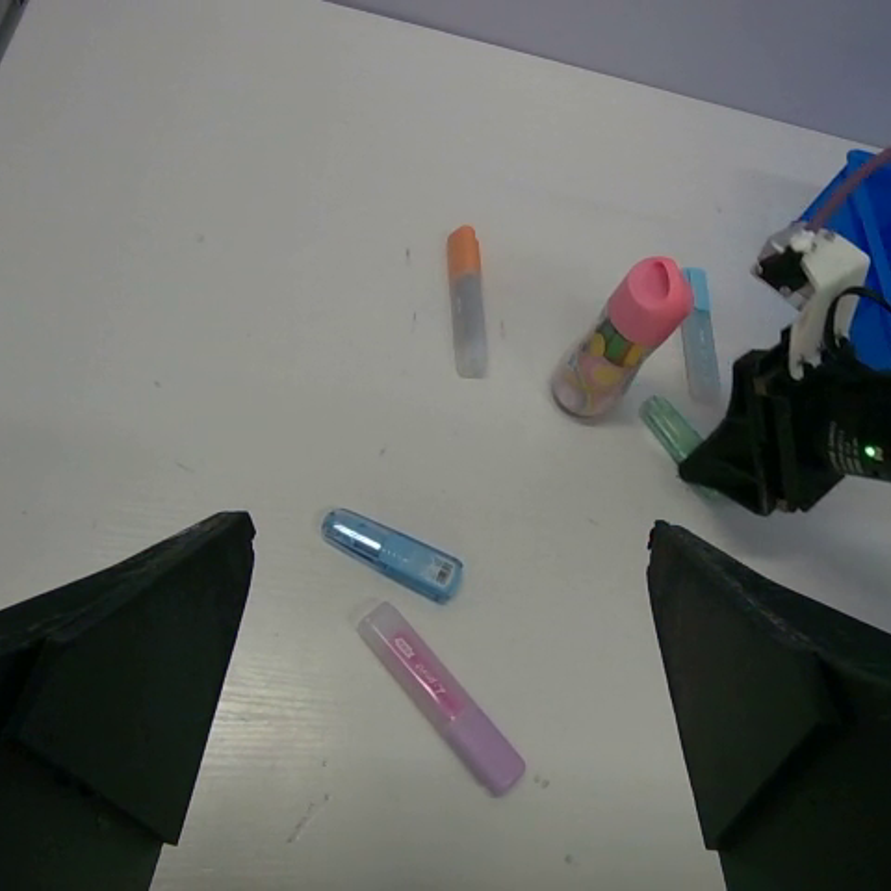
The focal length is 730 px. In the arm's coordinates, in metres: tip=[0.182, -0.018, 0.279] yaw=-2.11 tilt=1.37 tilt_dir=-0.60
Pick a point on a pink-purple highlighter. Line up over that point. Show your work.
Pink-purple highlighter: pixel (440, 697)
Going straight down, the gripper lands at: (322, 714)
Gap right in the image ≈ 0.059 m
Gap up in the image ≈ 0.010 m
Image right, in the arm's axes = (cos(yaw), sin(yaw)) = (cos(-2.11), sin(-2.11)) = (-0.513, -0.858)
Image up, in the arm's axes = (-sin(yaw), cos(yaw)) = (0.858, -0.513)
Move = gap right × image right + gap up × image up = 0.059 × (-0.513, -0.858) + 0.010 × (0.858, -0.513) = (-0.022, -0.056) m
New position = tip + move = (0.182, -0.018) + (-0.022, -0.056) = (0.160, -0.074) m
Distance to move = √((-0.022)² + (-0.056)²) = 0.060 m
Lined up before the move (within 0.02 m)? 0.060 ≥ 0.02, so no
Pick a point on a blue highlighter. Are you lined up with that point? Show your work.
Blue highlighter: pixel (427, 570)
Going straight down, the gripper lands at: (322, 714)
Gap right in the image ≈ 0.050 m
Gap up in the image ≈ 0.079 m
Image right, in the arm's axes = (cos(yaw), sin(yaw)) = (cos(-2.11), sin(-2.11)) = (-0.513, -0.858)
Image up, in the arm's axes = (-sin(yaw), cos(yaw)) = (0.858, -0.513)
Move = gap right × image right + gap up × image up = 0.050 × (-0.513, -0.858) + 0.079 × (0.858, -0.513) = (0.042, -0.083) m
New position = tip + move = (0.182, -0.018) + (0.042, -0.083) = (0.224, -0.101) m
Distance to move = √(0.042² + (-0.083)²) = 0.093 m
Lined up (within 0.02 m)? 0.093 ≥ 0.02, so no
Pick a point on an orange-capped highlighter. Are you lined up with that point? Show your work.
Orange-capped highlighter: pixel (464, 270)
Going straight down, the gripper lands at: (322, 714)
Gap right in the image ≈ 0.065 m
Gap up in the image ≈ 0.298 m
Image right, in the arm's axes = (cos(yaw), sin(yaw)) = (cos(-2.11), sin(-2.11)) = (-0.513, -0.858)
Image up, in the arm's axes = (-sin(yaw), cos(yaw)) = (0.858, -0.513)
Move = gap right × image right + gap up × image up = 0.065 × (-0.513, -0.858) + 0.298 × (0.858, -0.513) = (0.222, -0.209) m
New position = tip + move = (0.182, -0.018) + (0.222, -0.209) = (0.404, -0.227) m
Distance to move = √(0.222² + (-0.209)²) = 0.305 m
Lined up (within 0.02 m)? 0.305 ≥ 0.02, so no
